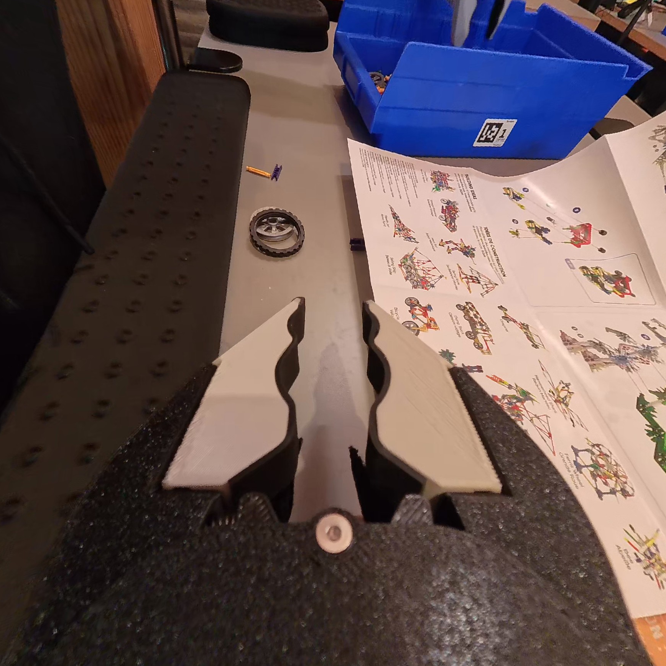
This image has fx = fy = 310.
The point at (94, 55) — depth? 537 mm
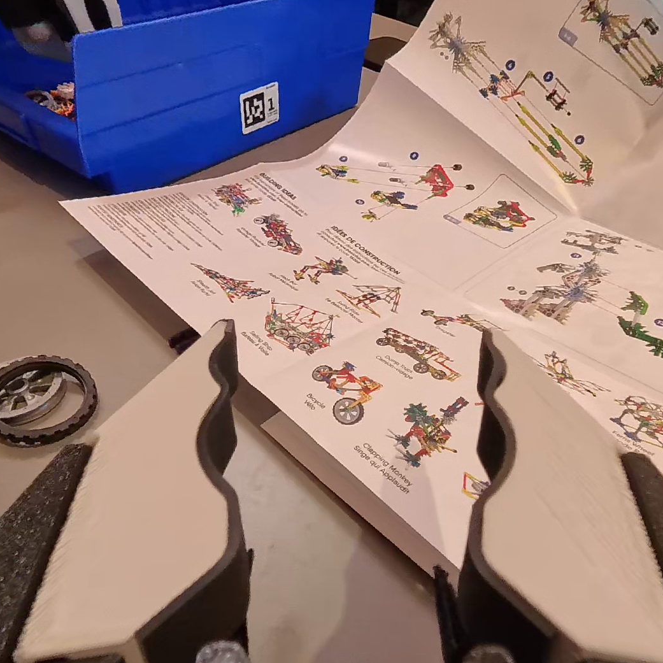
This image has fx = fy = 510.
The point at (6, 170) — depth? 408 mm
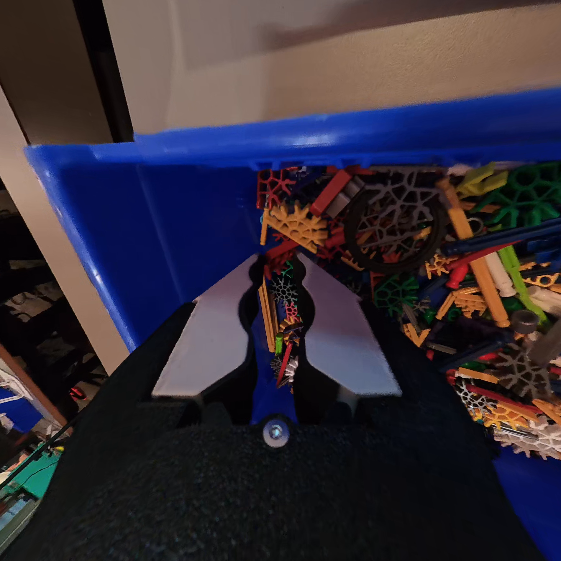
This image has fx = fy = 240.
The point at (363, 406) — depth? 61 mm
